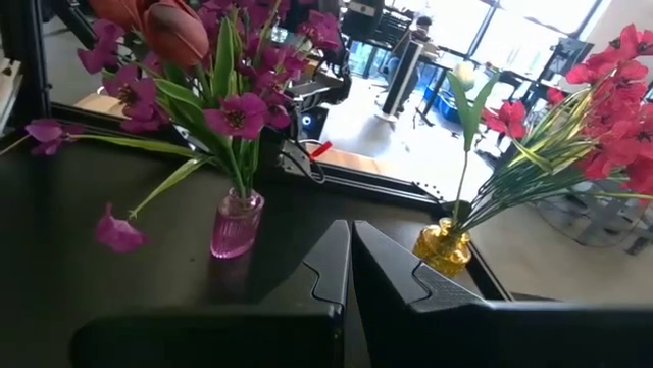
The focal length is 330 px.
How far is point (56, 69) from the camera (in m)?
0.57
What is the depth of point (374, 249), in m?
0.08
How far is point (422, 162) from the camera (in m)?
3.06
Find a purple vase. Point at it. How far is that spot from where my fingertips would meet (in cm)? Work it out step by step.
Where the fingertips would meet: at (355, 238), depth ≈ 10.9 cm
Purple vase: at (236, 224), depth ≈ 39.1 cm
Forward = object depth - fingertip depth = 39.1 - 10.9 = 28.2 cm
Right of the fingertips ≈ -11.3 cm
Down from the fingertips ≈ 3.2 cm
Total distance = sqrt(forward^2 + right^2 + down^2) = sqrt(28.2^2 + (-11.3)^2 + 3.2^2) = 30.5 cm
